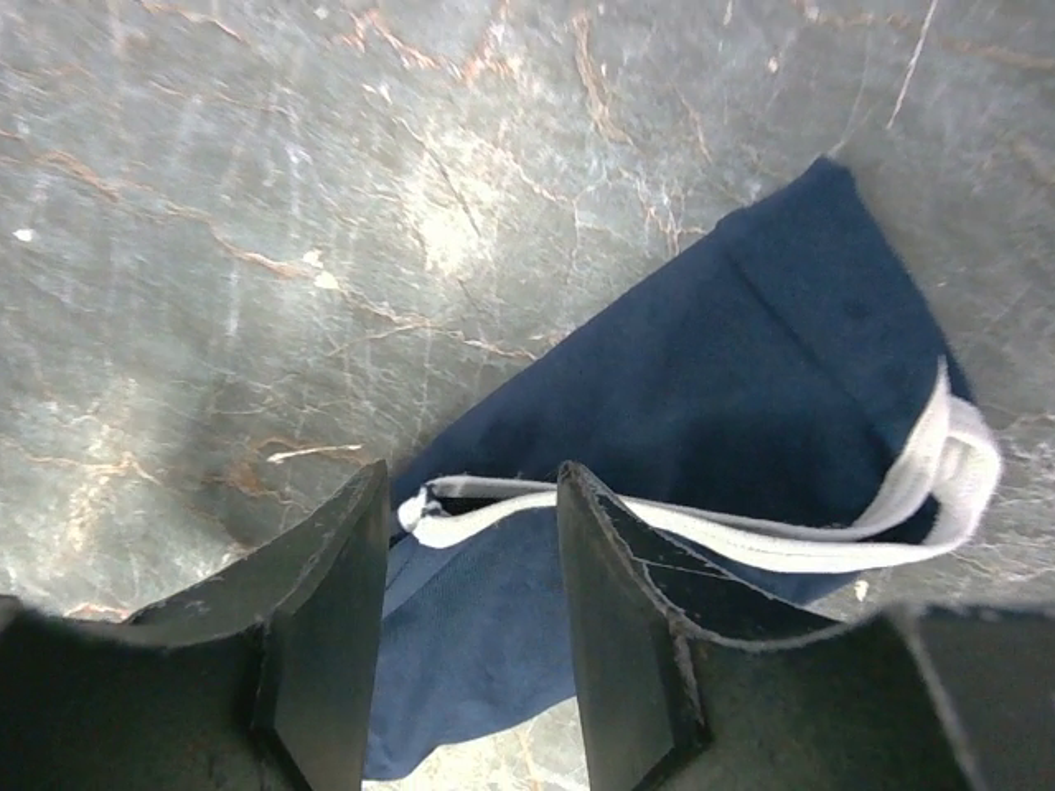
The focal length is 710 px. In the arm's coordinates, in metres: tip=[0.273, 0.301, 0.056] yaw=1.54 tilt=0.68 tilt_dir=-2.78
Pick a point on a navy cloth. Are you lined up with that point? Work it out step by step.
Navy cloth: pixel (734, 394)
Spot straight below the gripper: (523, 420)
Offset right in the image ≈ 0.053 m
Offset up in the image ≈ 0.011 m
Image right, in the arm's axes = (cos(yaw), sin(yaw)) = (cos(1.54), sin(1.54)) = (0.031, 1.000)
Image up, in the arm's axes = (-sin(yaw), cos(yaw)) = (-1.000, 0.031)
Move = offset right * image right + offset up * image up = 0.053 * (0.031, 1.000) + 0.011 * (-1.000, 0.031) = (-0.009, 0.053) m
Target = tip + move = (0.273, 0.301) + (-0.009, 0.053) = (0.264, 0.354) m
Distance to move = sqrt((-0.009)^2 + 0.053^2) = 0.054 m
Lined up (within 0.02 m)? 0.054 >= 0.02, so no
